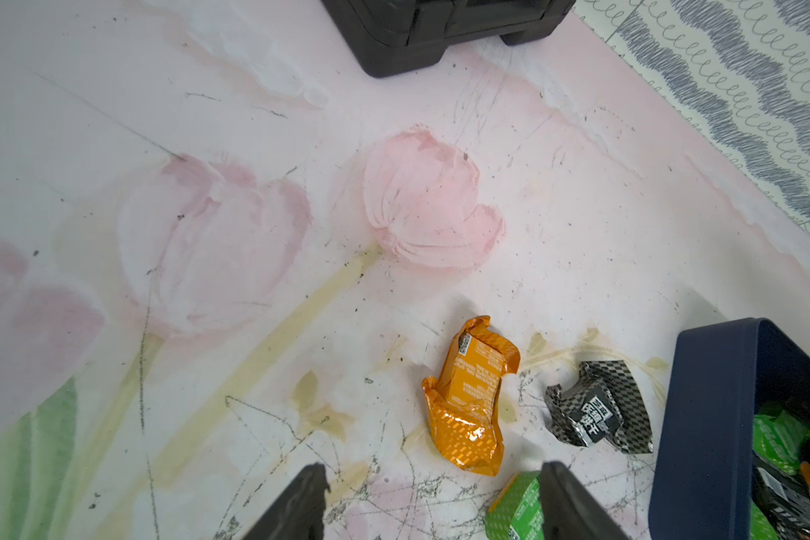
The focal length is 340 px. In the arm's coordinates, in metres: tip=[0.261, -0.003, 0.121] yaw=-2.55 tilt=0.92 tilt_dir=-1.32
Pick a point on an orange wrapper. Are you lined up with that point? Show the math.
Orange wrapper: pixel (483, 355)
Where the gripper would land if lowered vertically: (357, 459)
Offset right in the picture ~ 0.070 m
Offset up in the picture ~ 0.054 m
Picture right, in the arm's axes = (cos(yaw), sin(yaw)) = (cos(-2.55), sin(-2.55)) = (-0.830, -0.558)
Picture up, in the arm's axes = (-sin(yaw), cos(yaw)) = (0.558, -0.830)
Move = offset right * picture right + offset up * picture up = 0.070 * (-0.830, -0.558) + 0.054 * (0.558, -0.830) = (-0.028, -0.084) m
Target = tip + move = (0.261, -0.003) + (-0.028, -0.084) = (0.233, -0.087) m
Length of the move = sqrt((-0.028)**2 + (-0.084)**2) = 0.089 m
Lined up (within 0.02 m)? 0.089 >= 0.02, so no
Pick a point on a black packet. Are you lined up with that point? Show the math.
Black packet: pixel (599, 410)
Where the gripper would land if lowered vertically: (357, 459)
Offset right in the picture ~ 0.157 m
Offset up in the picture ~ 0.024 m
Picture right, in the arm's axes = (cos(yaw), sin(yaw)) = (cos(-2.55), sin(-2.55)) = (-0.830, -0.558)
Picture up, in the arm's axes = (-sin(yaw), cos(yaw)) = (0.558, -0.830)
Move = offset right * picture right + offset up * picture up = 0.157 * (-0.830, -0.558) + 0.024 * (0.558, -0.830) = (-0.117, -0.108) m
Target = tip + move = (0.261, -0.003) + (-0.117, -0.108) = (0.144, -0.111) m
Length of the move = sqrt((-0.117)**2 + (-0.108)**2) = 0.159 m
Lined up (within 0.02 m)? 0.159 >= 0.02, so no
